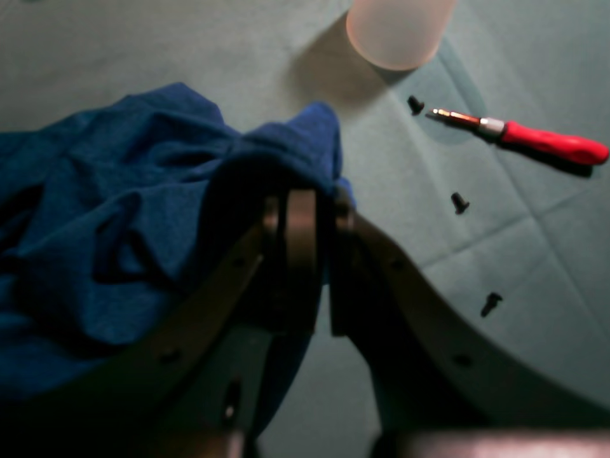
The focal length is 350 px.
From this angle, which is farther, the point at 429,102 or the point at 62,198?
the point at 429,102

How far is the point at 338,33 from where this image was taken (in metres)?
0.301

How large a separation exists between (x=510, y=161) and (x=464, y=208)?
0.064 meters

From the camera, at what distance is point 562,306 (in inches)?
9.67

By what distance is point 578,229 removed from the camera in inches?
10.42

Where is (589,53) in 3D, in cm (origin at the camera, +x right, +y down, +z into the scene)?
(27.1, -16.7, 31.9)

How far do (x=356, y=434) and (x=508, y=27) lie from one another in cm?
37.0

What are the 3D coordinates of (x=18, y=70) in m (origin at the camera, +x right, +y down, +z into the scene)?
(-0.213, -0.118, 0.264)

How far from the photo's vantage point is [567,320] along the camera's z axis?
0.796 ft

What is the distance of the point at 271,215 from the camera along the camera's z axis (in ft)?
0.312

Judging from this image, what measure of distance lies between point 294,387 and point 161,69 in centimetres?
25.2

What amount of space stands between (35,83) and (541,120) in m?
0.403

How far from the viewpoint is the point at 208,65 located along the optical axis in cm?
27.9

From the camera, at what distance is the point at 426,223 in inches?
10.00

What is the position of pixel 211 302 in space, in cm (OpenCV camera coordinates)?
(-1.9, 1.5, 7.0)

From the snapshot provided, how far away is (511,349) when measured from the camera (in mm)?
231

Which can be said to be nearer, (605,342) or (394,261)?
(394,261)

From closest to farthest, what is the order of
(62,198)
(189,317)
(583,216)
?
(189,317) → (62,198) → (583,216)

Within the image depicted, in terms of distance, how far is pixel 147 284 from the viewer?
193 mm

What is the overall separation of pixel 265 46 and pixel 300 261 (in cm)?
25.5

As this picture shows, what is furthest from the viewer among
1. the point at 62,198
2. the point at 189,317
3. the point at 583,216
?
the point at 583,216

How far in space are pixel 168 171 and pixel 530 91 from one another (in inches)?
12.04

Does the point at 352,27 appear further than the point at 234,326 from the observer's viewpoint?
Yes
